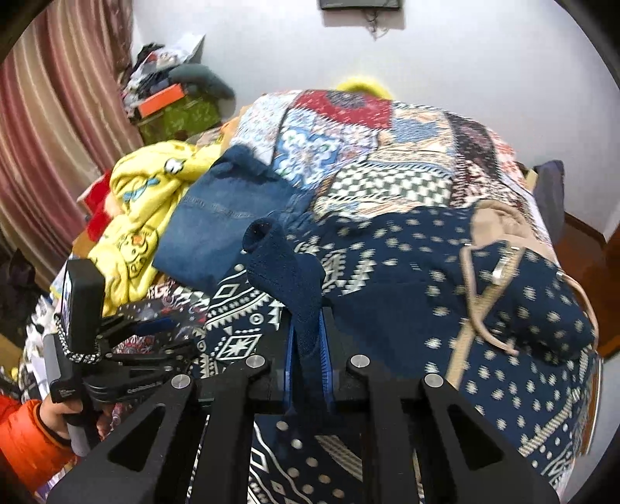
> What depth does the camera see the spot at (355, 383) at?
The spot at (355, 383) sits 6.8 centimeters from the camera.
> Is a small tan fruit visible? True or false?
False.
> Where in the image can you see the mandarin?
I can't find the mandarin in this picture.
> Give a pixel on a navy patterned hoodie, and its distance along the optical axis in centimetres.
(407, 295), 19.4 centimeters
